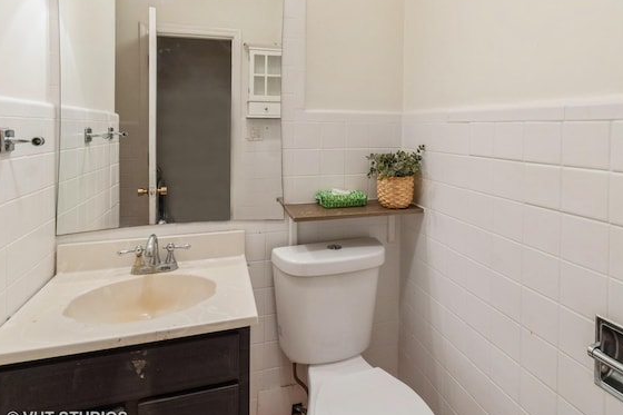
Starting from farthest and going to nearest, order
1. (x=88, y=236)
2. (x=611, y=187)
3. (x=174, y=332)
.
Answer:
(x=88, y=236) → (x=174, y=332) → (x=611, y=187)

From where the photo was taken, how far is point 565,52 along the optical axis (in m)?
0.94

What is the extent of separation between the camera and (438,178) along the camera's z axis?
147 cm

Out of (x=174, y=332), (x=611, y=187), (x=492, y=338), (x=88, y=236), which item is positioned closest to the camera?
(x=611, y=187)

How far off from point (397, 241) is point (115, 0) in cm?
140

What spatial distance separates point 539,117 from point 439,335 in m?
0.87

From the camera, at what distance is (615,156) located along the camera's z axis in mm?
819

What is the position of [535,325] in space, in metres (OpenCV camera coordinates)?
(0.58, 0.30, 1.05)

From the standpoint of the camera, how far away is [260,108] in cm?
157

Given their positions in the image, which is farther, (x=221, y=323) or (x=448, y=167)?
(x=448, y=167)

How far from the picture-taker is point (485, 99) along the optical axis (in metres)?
1.22

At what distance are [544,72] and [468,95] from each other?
1.02 ft

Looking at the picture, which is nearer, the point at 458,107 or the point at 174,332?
the point at 174,332

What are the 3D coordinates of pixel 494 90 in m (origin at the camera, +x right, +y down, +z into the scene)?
(0.54, -0.34, 1.18)

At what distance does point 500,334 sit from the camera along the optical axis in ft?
3.88

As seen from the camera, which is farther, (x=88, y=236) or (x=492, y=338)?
(x=88, y=236)

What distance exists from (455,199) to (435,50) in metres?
0.56

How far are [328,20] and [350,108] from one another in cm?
35

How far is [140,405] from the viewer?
3.44 ft

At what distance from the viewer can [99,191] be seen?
4.79ft

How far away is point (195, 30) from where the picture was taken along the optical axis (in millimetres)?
1467

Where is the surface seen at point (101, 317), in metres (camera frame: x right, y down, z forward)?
(-0.64, 0.34, 1.29)

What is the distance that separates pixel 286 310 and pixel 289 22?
1.10m
